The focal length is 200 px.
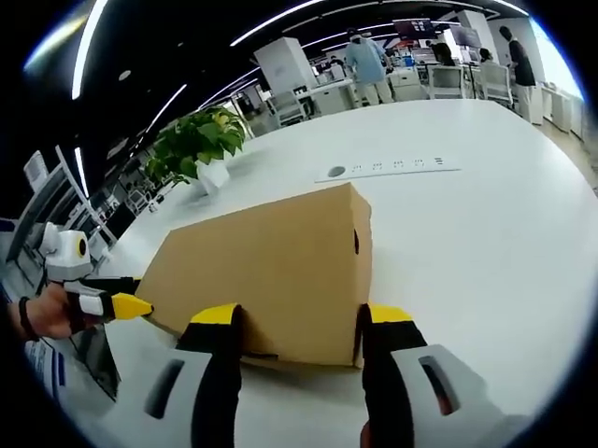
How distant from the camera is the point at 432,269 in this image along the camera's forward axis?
0.564 ft

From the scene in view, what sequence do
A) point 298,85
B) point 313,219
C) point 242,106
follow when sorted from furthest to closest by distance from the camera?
point 242,106, point 298,85, point 313,219

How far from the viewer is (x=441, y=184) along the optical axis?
0.823 ft

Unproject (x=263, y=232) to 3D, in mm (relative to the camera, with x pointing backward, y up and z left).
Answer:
(-165, -10, 30)

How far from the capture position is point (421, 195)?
0.253 metres

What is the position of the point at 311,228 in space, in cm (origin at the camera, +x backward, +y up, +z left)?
(-14.7, -0.6, -0.9)

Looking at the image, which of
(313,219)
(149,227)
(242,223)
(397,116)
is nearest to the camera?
(313,219)

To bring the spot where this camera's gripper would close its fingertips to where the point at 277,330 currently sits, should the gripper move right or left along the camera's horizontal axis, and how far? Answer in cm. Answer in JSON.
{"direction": "left", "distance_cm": 2.4}

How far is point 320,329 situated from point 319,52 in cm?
682.0

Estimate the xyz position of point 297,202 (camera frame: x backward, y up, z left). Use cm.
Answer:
(-17.8, 1.7, 0.2)

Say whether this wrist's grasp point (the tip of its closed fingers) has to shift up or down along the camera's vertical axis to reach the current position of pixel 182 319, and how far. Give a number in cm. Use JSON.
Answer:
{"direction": "down", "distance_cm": 2.6}

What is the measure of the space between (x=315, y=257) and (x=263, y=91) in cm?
613.0

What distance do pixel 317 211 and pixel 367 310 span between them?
0.089 m

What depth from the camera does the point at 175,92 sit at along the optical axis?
377.0 centimetres

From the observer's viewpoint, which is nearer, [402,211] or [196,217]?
[402,211]

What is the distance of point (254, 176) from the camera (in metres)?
0.569

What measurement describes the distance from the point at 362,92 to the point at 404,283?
283.7cm

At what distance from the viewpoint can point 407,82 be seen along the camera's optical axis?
179.9 centimetres

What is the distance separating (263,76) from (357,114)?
18.101 feet

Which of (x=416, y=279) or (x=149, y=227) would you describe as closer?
(x=416, y=279)

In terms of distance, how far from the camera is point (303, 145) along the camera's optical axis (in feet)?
2.003

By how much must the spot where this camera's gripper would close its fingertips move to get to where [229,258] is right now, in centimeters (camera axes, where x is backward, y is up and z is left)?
(-3.0, 2.3, 7.1)

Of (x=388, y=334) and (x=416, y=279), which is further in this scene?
(x=416, y=279)

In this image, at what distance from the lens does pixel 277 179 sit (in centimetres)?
48.3

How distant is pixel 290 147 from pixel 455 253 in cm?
59.8

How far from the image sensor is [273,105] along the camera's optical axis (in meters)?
2.775

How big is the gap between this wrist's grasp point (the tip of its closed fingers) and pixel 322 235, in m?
0.046
